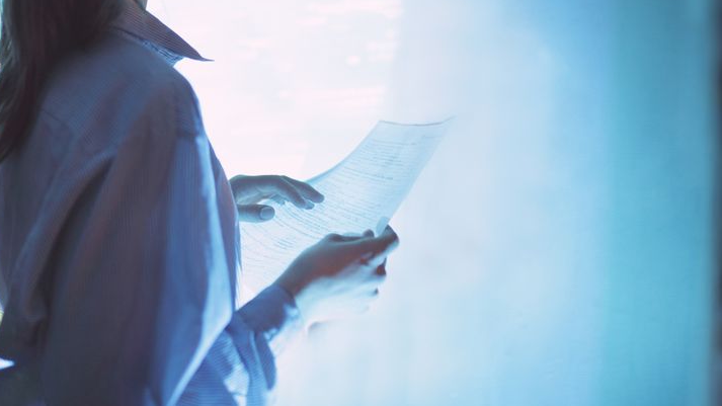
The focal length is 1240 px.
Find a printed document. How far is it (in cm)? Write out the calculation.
Pixel: (343, 199)
Edge pixels: (241, 272), (448, 122)
Size in the image = sqrt((448 - 241)**2 + (272 - 122)**2) = 256 px
True size ~ 27.9 cm
Distance = focal length * true size / size in the image = 1240 * 27.9 / 256 = 135.1 cm
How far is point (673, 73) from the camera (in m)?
1.47
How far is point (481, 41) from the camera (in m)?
1.53
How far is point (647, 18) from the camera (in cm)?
147.9
